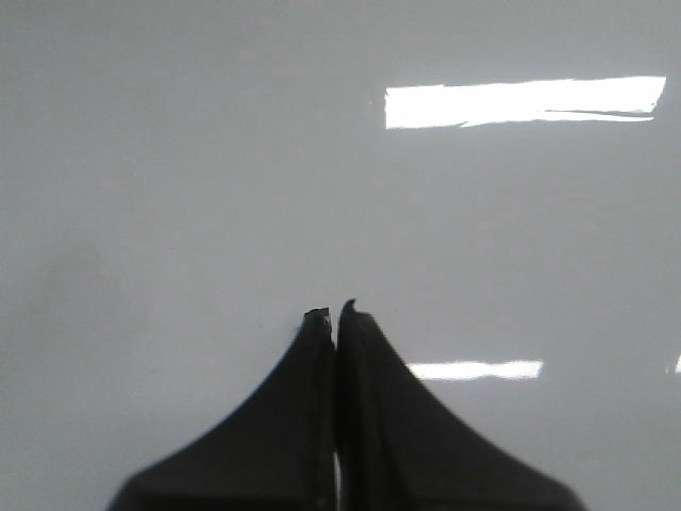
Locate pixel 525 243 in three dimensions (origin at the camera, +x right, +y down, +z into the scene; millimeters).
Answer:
(162, 10, 461)

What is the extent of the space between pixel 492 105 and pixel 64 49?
410 millimetres

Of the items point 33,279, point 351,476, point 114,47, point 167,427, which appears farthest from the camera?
point 114,47

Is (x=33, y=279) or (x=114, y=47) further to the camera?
(x=114, y=47)

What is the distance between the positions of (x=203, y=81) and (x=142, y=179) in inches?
4.30

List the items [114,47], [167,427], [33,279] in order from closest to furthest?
1. [167,427]
2. [33,279]
3. [114,47]

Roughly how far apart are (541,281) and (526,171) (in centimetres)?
10.0

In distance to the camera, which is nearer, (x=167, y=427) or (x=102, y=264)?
(x=167, y=427)

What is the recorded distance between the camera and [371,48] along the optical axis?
19.71 inches

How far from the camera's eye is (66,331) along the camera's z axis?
17.36 inches

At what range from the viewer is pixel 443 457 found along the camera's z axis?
67mm

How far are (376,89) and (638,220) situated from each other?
10.35 inches

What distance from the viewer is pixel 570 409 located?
428 millimetres

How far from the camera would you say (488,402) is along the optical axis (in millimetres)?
428

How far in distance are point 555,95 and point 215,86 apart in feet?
1.05

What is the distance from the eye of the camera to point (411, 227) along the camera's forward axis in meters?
0.47

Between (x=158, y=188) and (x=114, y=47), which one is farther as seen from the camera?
(x=114, y=47)

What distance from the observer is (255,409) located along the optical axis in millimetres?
79

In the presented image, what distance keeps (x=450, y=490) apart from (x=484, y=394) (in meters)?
0.40

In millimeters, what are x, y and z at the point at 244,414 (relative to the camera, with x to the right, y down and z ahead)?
(-14, 27, 78)

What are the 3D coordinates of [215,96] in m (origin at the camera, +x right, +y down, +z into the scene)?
(-0.118, -0.127, 0.493)

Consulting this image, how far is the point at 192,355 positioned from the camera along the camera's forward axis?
1.432ft

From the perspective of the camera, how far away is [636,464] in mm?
416
